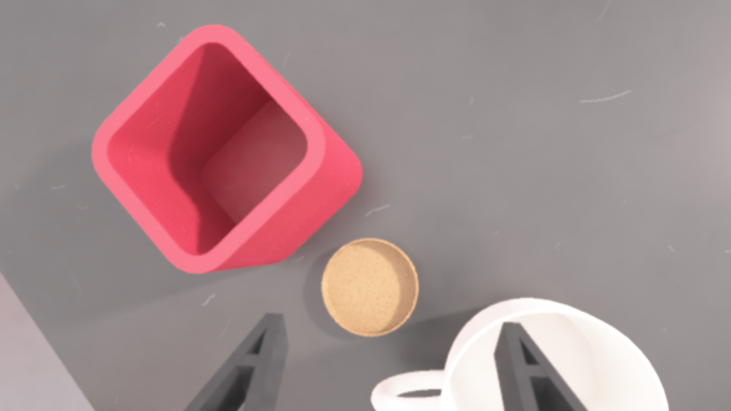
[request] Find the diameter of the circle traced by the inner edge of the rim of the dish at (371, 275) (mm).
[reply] 57
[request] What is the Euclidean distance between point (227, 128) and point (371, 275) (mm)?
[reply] 129
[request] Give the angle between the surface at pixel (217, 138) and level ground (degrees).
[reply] 90
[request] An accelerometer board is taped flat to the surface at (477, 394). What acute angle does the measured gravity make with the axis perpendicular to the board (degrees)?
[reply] 0
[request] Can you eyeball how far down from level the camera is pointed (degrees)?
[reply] 79
